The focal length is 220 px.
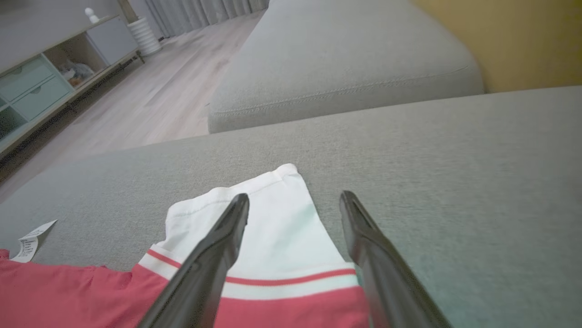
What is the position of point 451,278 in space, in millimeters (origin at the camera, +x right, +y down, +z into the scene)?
(94, 56, 129)

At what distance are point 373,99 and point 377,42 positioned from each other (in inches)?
5.63

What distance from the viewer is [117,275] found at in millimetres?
169

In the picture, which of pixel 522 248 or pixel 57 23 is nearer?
pixel 522 248

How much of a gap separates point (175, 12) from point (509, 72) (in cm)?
392.4

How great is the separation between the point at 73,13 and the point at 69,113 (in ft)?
3.309

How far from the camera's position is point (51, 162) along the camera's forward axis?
135.0 cm

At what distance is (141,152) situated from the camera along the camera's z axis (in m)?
0.352

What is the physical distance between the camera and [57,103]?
5.331 feet

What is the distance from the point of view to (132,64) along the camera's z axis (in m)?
2.590

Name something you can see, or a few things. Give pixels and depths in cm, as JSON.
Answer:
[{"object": "wooden floor", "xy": [150, 100], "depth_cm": 159.8}, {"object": "yellow wall", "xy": [523, 36], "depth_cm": 32.0}]

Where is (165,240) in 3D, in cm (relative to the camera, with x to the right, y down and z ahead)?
(-10.8, 4.9, 19.2)

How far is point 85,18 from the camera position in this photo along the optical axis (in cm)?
211.1

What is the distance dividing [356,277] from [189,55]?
2654 mm

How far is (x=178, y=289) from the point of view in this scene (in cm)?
6.2

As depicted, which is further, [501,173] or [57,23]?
[57,23]

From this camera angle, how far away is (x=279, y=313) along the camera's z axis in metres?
0.131

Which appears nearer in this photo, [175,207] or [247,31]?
[175,207]
